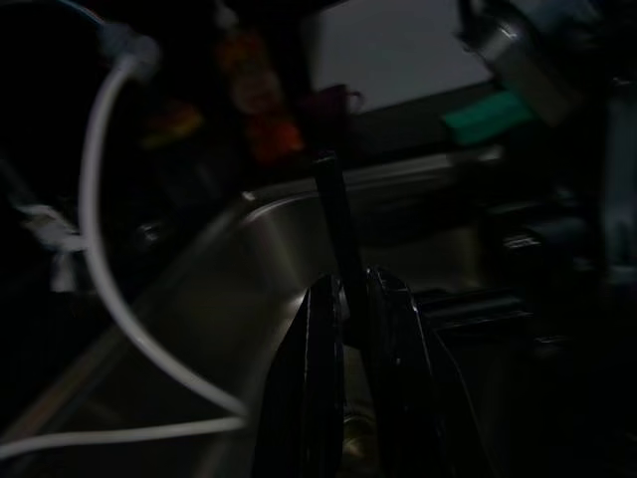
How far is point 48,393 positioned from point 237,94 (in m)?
0.45

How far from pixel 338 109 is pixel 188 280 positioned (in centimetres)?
37.4

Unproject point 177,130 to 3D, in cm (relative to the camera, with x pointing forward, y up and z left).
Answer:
(55.9, 14.8, 19.3)

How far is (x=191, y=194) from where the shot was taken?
1.962ft

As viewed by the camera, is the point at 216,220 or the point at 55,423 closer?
the point at 55,423

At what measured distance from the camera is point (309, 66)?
734 millimetres

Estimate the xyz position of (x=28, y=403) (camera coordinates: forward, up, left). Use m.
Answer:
(0.353, -0.146, 0.252)

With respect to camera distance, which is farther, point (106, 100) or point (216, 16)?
point (216, 16)

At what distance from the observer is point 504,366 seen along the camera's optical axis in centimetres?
15.3

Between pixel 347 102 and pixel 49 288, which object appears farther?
pixel 347 102

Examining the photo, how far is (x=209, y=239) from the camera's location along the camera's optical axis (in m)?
0.55

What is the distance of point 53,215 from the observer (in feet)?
1.37

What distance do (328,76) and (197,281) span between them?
0.45 meters

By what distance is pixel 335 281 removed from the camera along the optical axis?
101 mm

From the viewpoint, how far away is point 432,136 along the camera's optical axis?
1.754 ft

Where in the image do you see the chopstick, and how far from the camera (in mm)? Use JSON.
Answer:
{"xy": [333, 223], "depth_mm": 89}

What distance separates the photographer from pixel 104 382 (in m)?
0.39

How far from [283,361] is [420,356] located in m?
0.03
